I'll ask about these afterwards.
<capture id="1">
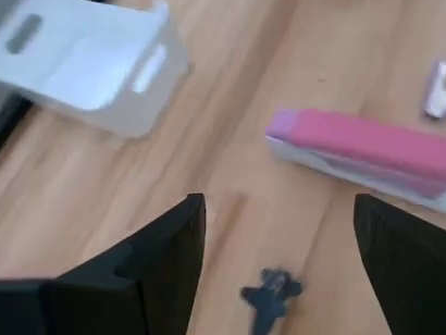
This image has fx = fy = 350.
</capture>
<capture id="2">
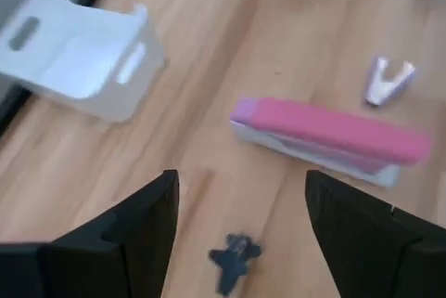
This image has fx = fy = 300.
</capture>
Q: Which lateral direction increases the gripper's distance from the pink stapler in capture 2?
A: left
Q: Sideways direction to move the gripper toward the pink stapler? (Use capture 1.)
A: right
